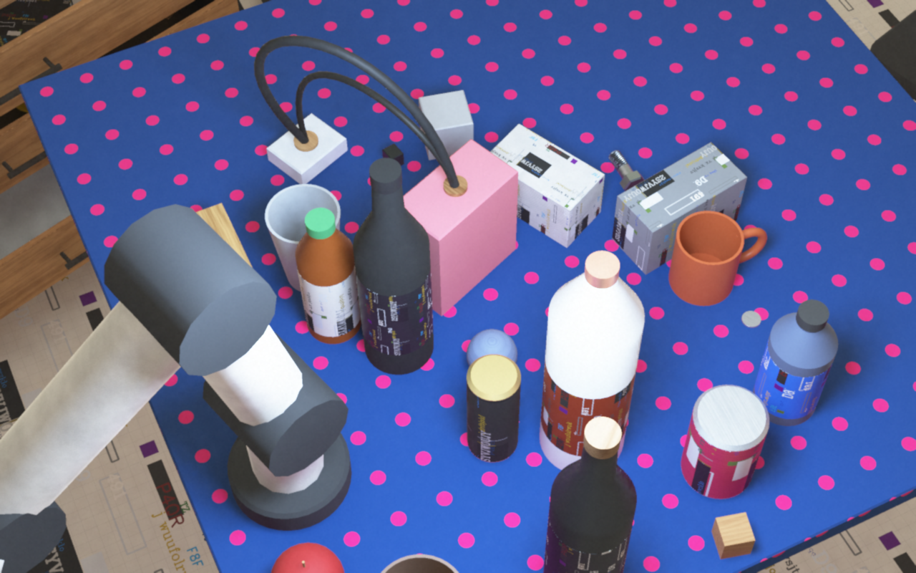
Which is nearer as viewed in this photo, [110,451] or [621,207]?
[621,207]

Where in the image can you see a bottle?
[796, 364]

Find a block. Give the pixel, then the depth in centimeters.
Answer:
(393, 153), 173.4 centimeters

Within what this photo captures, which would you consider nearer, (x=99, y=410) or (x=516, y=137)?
(x=99, y=410)

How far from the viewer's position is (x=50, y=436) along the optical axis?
125.9 cm

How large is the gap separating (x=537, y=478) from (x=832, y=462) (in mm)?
306

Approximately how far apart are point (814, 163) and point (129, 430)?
1340 millimetres

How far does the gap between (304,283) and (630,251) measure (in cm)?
38.0

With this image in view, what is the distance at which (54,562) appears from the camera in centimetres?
241.5

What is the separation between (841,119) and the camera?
1.786 m

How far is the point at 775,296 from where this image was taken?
1.639 meters

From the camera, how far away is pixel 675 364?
1.589 m

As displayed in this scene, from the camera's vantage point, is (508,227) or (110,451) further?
(110,451)

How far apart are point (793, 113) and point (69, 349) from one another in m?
1.441

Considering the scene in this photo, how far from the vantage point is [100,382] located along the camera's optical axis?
1.208 metres

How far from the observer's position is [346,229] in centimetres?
169.8

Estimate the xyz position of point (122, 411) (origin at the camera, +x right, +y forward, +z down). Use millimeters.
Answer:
(-281, 1233, 105)

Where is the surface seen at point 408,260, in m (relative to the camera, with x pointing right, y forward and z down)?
(-0.048, 1.429, -0.025)

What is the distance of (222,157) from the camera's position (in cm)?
176.1
